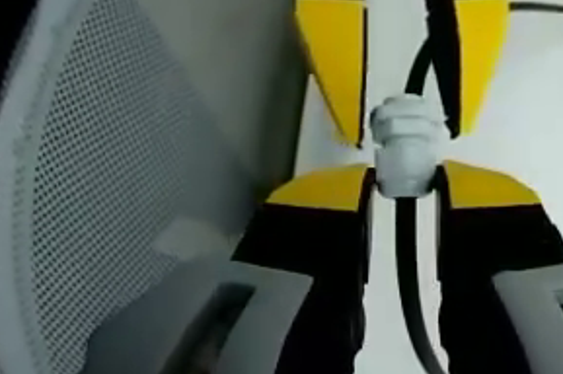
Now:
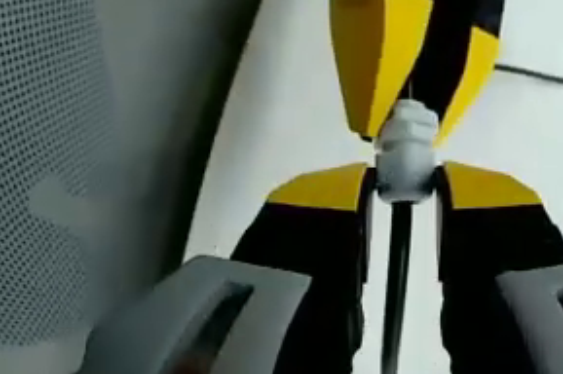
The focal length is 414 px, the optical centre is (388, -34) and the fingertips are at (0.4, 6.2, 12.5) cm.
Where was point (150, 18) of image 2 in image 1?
[218, 47]
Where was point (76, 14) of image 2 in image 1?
[146, 62]
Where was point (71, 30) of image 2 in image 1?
[143, 78]
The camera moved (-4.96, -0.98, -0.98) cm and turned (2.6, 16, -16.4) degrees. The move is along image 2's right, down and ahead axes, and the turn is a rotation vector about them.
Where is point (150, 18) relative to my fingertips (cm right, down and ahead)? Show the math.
In image 1: (218, 47)
Lens distortion: too large to triangulate
Estimated depth: about 23.8 cm
Right of the camera: about -15.6 cm
Down from the camera: about 3.4 cm
Offset = (right, down, depth) - fingertips = (-15.6, 3.4, 23.8) - (0.4, 6.2, 12.5) = (-16.0, -2.8, 11.3) cm
If I closed now, would that point be between the fingertips? no
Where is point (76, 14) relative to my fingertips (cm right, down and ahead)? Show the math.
In image 1: (146, 62)
Lens distortion: too large to triangulate
Estimated depth: about 18.0 cm
Right of the camera: about -17.3 cm
Down from the camera: about 2.6 cm
Offset = (right, down, depth) - fingertips = (-17.3, 2.6, 18.0) - (0.4, 6.2, 12.5) = (-17.7, -3.6, 5.5) cm
If I closed now, would that point be between the fingertips? no
